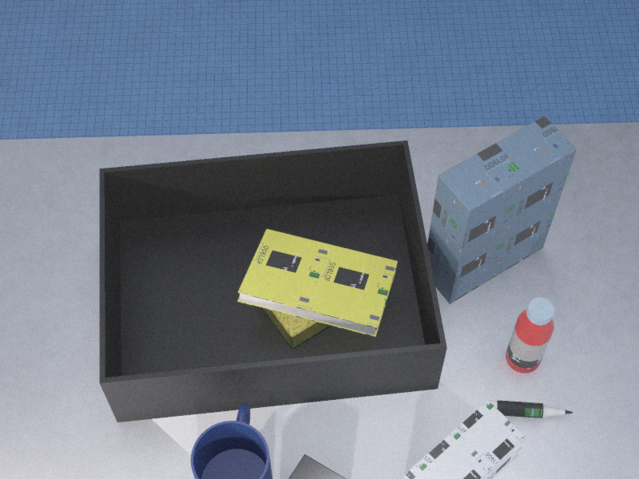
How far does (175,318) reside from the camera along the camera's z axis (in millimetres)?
1371

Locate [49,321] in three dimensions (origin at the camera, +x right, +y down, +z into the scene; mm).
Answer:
(-351, 107, 1374)

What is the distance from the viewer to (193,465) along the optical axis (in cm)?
118.3

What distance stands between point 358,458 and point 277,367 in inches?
6.41

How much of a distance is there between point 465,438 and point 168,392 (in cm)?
35.1

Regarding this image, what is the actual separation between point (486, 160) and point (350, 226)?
0.275m

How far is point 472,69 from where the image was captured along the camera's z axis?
243.9cm

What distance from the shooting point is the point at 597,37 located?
8.165ft

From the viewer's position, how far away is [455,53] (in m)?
2.464

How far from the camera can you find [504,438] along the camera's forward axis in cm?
121.7

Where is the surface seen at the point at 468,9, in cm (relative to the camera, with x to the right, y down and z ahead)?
(35.9, -55.5, 253.7)

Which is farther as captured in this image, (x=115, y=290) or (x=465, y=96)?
(x=465, y=96)

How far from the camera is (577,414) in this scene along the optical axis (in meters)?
1.303

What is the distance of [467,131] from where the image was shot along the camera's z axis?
60.27 inches

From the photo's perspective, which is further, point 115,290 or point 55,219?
point 55,219

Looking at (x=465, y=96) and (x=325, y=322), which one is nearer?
(x=325, y=322)

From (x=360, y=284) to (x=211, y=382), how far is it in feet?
0.751
